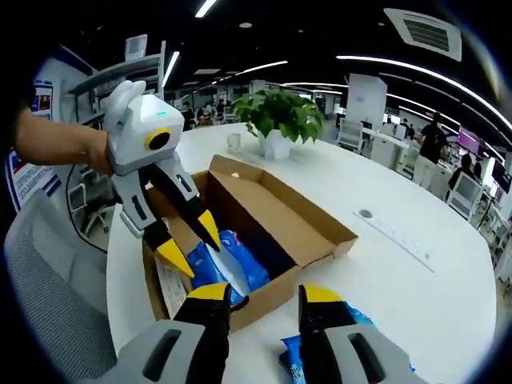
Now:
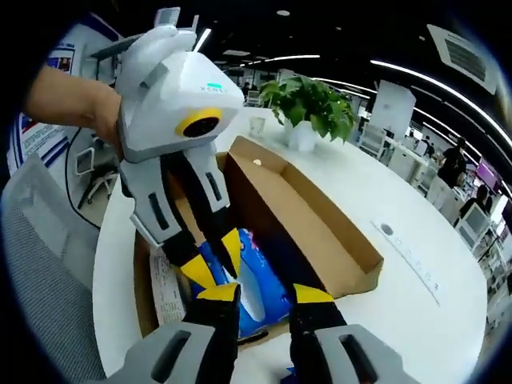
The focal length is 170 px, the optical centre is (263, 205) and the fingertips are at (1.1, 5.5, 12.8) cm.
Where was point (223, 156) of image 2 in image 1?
[204, 174]
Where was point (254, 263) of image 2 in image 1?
[238, 253]
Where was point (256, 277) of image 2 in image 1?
[240, 262]
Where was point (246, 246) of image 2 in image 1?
[231, 242]
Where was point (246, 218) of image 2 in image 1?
[231, 224]
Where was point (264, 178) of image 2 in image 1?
[241, 187]
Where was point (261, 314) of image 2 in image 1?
[246, 290]
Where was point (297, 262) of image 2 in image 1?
[274, 248]
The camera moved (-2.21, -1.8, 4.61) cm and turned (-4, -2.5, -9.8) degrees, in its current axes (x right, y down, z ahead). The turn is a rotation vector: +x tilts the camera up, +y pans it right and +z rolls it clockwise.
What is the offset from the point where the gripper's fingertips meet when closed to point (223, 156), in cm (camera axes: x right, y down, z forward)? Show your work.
Match in image 1: (204, 174)
Lens distortion: small
With the camera's turn undone = (204, 174) rotated by (4, 2.5, 9.8) degrees = (218, 153)
Shift in x = 218 − 223 = -5 px, too small to triangulate
Depth ≈ 30.5 cm
Right of the camera ≈ -7.6 cm
Down from the camera ≈ -9.3 cm
Offset = (right, down, depth) − fingertips = (-7.6, -9.3, 30.5) − (1.1, 5.5, 12.8) = (-8.7, -14.8, 17.7) cm
Between the fingers? no
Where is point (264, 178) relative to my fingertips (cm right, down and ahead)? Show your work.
Match in image 1: (241, 187)
Lens distortion: too large to triangulate
Depth ≈ 30.1 cm
Right of the camera = (x − centre x) × depth / focal length = (264 − 263) × 30.1 / 170 = 0.2 cm
Down from the camera = (y − centre y) × depth / focal length = (178 − 205) × 30.1 / 170 = -4.8 cm
Offset = (right, down, depth) − fingertips = (0.2, -4.8, 30.1) − (1.1, 5.5, 12.8) = (-0.9, -10.3, 17.3) cm
Between the fingers? no
